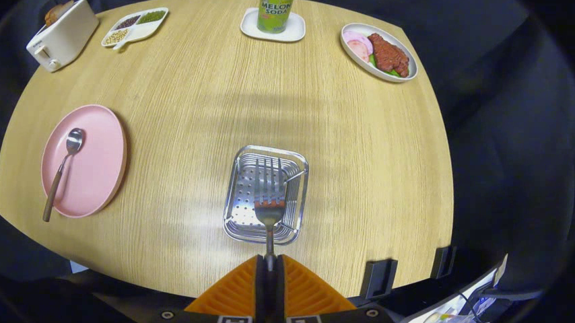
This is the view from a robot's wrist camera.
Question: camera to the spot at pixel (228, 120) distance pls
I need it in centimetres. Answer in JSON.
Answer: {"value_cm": 32.1}

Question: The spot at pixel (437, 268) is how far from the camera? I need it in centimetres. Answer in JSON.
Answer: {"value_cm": 29.9}

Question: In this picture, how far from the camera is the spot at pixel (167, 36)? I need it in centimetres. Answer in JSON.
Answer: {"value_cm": 35.2}

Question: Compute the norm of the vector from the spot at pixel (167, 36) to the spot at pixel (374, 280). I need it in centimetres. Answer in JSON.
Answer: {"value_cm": 65.9}

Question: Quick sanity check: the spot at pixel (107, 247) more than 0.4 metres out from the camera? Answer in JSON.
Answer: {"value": false}

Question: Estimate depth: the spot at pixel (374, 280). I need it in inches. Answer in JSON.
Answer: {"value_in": 10.7}

